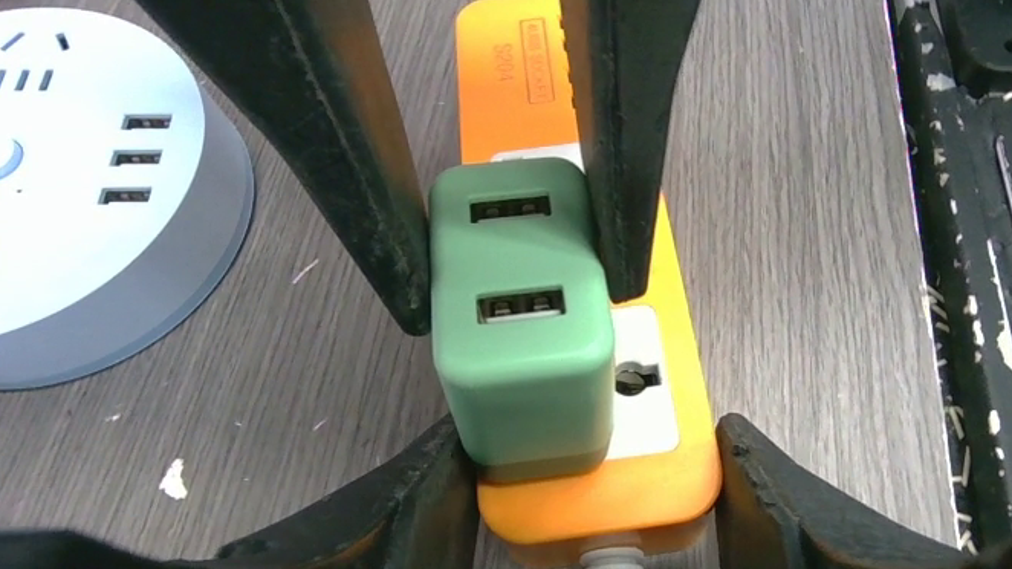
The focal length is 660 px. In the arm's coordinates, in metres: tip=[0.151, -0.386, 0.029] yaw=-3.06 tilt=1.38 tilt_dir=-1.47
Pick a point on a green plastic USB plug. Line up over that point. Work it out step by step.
Green plastic USB plug: pixel (523, 335)
Spot straight below the gripper: (595, 426)
Offset right in the picture ≈ -0.005 m
Offset up in the picture ≈ -0.012 m, ignoring height (the point only appears above the landing spot because of the viewpoint)
Picture right, in the arm's axes = (cos(yaw), sin(yaw)) = (cos(-3.06), sin(-3.06)) = (-0.997, -0.082)
Picture up, in the arm's axes = (-sin(yaw), cos(yaw)) = (0.082, -0.997)
Move = offset right × picture right + offset up × picture up = -0.005 × (-0.997, -0.082) + (-0.012) × (0.082, -0.997) = (0.004, 0.012) m
Target = tip + move = (0.151, -0.386) + (0.004, 0.012) = (0.155, -0.374) m
Length of the move = √(0.004² + 0.012²) = 0.013 m
Lined up already (within 0.02 m)? 0.013 < 0.02, so yes
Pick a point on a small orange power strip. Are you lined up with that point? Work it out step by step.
Small orange power strip: pixel (645, 496)
Spot straight below the gripper: (595, 426)
Offset right in the picture ≈ 0.011 m
Offset up in the picture ≈ -0.022 m
Picture right, in the arm's axes = (cos(yaw), sin(yaw)) = (cos(-3.06), sin(-3.06)) = (-0.997, -0.082)
Picture up, in the arm's axes = (-sin(yaw), cos(yaw)) = (0.082, -0.997)
Move = offset right × picture right + offset up × picture up = 0.011 × (-0.997, -0.082) + (-0.022) × (0.082, -0.997) = (-0.013, 0.021) m
Target = tip + move = (0.151, -0.386) + (-0.013, 0.021) = (0.138, -0.365) m
Length of the move = √((-0.013)² + 0.021²) = 0.025 m
Lined up (within 0.02 m)? 0.025 ≥ 0.02, so no
